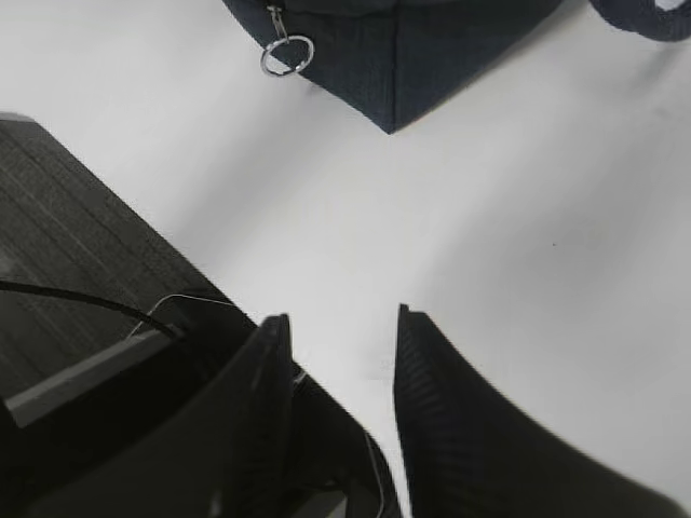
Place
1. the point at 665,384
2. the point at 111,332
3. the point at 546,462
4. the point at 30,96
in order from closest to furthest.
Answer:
the point at 546,462 → the point at 665,384 → the point at 30,96 → the point at 111,332

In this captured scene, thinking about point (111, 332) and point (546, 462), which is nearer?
point (546, 462)

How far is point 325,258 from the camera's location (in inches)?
12.71

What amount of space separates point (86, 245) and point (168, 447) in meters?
1.207

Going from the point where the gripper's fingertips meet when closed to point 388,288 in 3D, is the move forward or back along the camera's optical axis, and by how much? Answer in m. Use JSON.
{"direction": "forward", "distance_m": 0.191}

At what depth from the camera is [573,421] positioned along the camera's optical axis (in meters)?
0.280

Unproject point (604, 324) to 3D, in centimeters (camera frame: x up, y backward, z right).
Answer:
(-4.6, -28.7, 13.8)

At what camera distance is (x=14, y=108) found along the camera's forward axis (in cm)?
39.4

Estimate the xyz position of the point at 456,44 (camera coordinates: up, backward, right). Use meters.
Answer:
(0.098, -0.267, 0.054)

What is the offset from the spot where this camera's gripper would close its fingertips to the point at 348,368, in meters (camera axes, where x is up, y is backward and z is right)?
(-0.049, -0.186, 0.001)

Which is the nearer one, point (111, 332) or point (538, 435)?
point (538, 435)

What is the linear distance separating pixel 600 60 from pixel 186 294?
3.053 ft

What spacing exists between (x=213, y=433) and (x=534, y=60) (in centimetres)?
31.3

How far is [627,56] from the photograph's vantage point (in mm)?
312

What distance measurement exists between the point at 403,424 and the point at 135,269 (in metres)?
1.107

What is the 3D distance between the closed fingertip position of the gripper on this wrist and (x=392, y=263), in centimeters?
19.6

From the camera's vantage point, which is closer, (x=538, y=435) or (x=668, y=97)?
(x=538, y=435)

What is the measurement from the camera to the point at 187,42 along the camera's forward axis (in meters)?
0.378

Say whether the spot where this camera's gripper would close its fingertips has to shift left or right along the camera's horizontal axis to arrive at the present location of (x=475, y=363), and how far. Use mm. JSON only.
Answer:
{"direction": "right", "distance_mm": 72}

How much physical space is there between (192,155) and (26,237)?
40.27 inches

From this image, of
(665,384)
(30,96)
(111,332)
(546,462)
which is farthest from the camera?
(111,332)

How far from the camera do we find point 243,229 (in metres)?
0.337

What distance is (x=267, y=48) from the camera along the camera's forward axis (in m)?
0.279

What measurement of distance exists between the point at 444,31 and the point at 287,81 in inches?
5.14

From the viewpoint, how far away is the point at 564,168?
1.008ft

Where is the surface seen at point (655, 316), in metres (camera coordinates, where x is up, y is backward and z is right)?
(-0.041, -0.283, 0.163)

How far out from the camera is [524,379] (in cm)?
28.8
